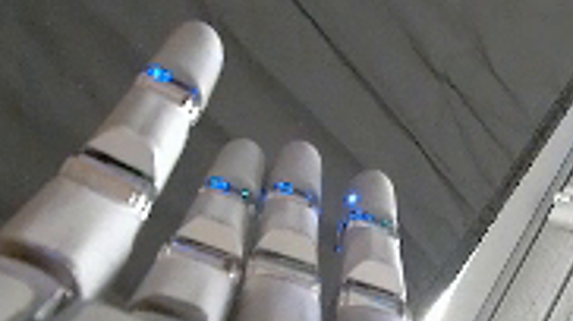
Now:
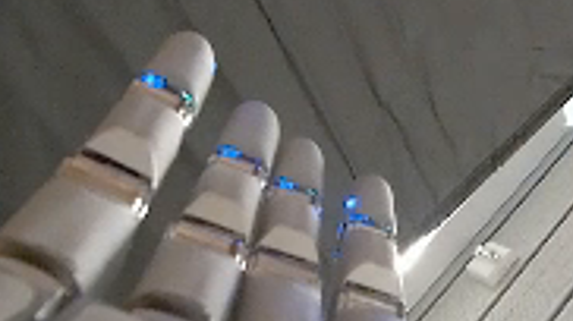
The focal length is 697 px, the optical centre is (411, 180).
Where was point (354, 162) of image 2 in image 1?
[423, 140]
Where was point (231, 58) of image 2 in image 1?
[281, 64]
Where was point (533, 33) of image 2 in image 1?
out of view
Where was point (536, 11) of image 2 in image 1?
out of view
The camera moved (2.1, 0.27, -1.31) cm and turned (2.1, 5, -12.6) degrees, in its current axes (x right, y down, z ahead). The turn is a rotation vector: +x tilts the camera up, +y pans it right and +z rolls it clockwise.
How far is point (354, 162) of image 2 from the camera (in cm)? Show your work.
Same point in image 1: (423, 140)
Lens distortion: small
With the camera's turn undone = (423, 140) rotated by (-2.1, -5, 12.6) degrees = (368, 162)
Shift in x = 368 - 354 = 14 px
Pixels from centre = 368 - 411 = -43 px
Depth = (focal length * move right - pixels from centre * move ahead) / shift = (697 * 2.1 - (-43) * (-1.31)) / 14 = (1463.7 - 56.33) / 14 = 1407.37 / 14 = 100.5 cm
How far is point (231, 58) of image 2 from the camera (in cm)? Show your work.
Same point in image 1: (281, 64)
Lens distortion: small, but non-square pixels can throw off triangulation
Estimated depth: about 85.8 cm
